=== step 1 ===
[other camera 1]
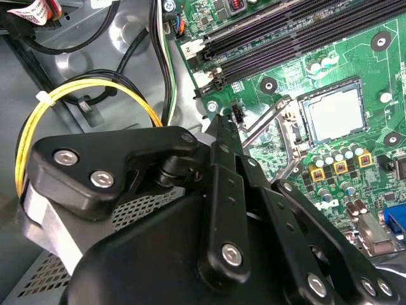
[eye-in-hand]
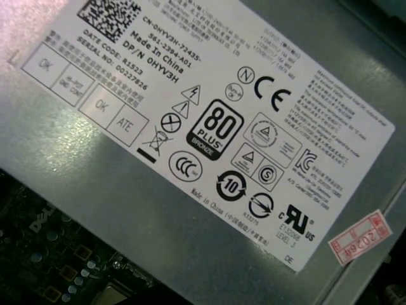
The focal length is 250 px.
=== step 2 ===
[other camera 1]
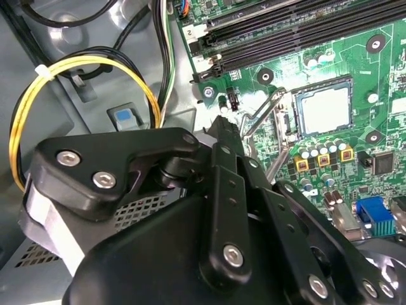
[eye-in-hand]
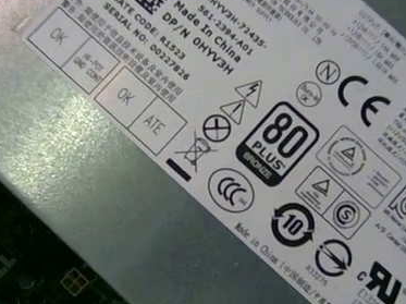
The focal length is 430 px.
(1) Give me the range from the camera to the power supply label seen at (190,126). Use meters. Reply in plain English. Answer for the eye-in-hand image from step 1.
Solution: The camera is 0.055 m from the power supply label seen at (190,126).
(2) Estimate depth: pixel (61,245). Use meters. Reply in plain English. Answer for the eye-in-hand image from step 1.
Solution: That's 0.184 m.
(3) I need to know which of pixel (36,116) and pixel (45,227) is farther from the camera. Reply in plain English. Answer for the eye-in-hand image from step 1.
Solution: It would be pixel (45,227).
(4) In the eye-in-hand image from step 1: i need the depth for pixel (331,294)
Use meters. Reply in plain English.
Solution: Close to 0.058 m.
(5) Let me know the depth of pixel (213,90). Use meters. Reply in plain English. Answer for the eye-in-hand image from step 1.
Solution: Approximately 0.056 m.
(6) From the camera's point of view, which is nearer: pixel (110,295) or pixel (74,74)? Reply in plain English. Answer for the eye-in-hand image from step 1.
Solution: pixel (74,74)
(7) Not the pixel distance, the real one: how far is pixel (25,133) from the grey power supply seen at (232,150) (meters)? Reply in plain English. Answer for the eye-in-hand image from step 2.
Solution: 0.033 m
